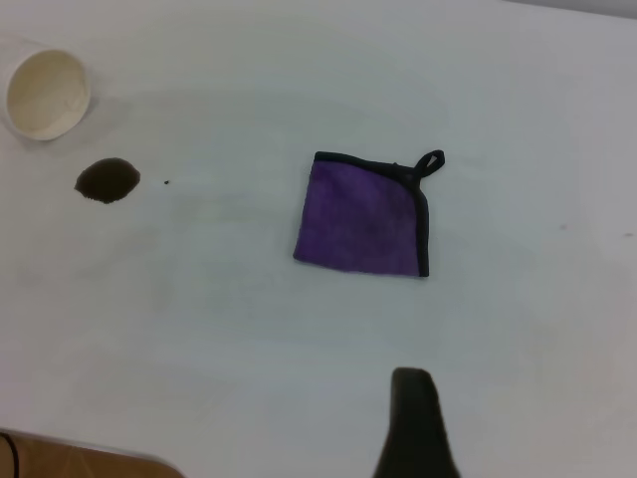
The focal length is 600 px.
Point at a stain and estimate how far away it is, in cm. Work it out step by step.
Location: (106, 179)
Endpoints: (89, 198), (126, 161)
Span in pixels = sqrt((126 - 89)^2 + (198 - 161)^2) = 52 px
Actual span ≈ 5.0 cm
Distance = focal length * actual span / span in pixels = 600 * 5.0 / 52 = 57.7 cm
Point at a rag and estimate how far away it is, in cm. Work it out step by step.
Location: (362, 213)
Endpoints: (304, 197), (428, 216)
Span in pixels = sqrt((428 - 304)^2 + (216 - 197)^2) = 125 px
Actual span ≈ 11.4 cm
Distance = focal length * actual span / span in pixels = 600 * 11.4 / 125 = 54.7 cm
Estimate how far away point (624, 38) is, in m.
0.686
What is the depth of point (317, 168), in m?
0.563
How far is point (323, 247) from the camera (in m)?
0.535
